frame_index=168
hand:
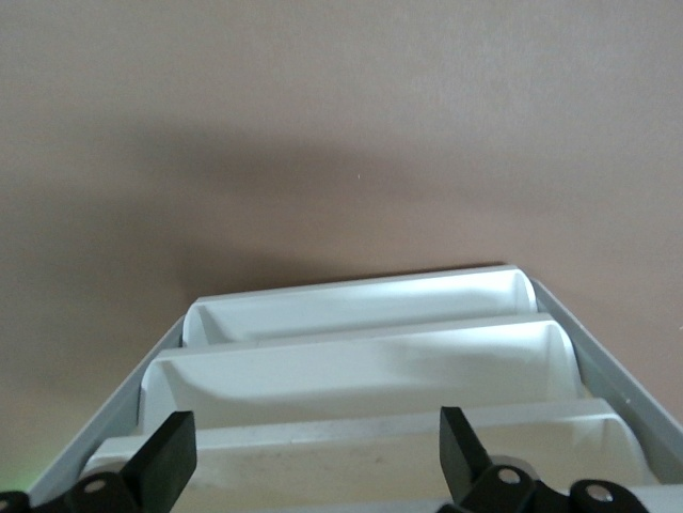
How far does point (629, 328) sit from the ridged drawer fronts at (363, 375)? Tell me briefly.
Just about 9.3 inches.
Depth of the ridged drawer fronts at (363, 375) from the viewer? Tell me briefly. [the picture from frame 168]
10.0 inches from the camera.
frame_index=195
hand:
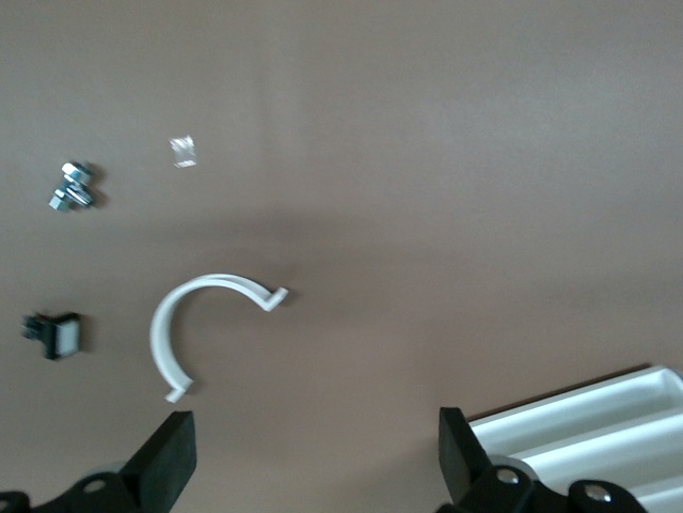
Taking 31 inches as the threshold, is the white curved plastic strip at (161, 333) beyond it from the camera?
No.
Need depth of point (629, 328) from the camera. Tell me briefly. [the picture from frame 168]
13.2 inches, roughly.
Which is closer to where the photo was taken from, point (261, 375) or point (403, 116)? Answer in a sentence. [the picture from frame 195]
It's point (403, 116).
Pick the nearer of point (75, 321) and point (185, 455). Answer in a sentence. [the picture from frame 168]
The closer one is point (185, 455).
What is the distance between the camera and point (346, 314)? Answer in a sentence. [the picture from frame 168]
It's about 12.5 inches away.
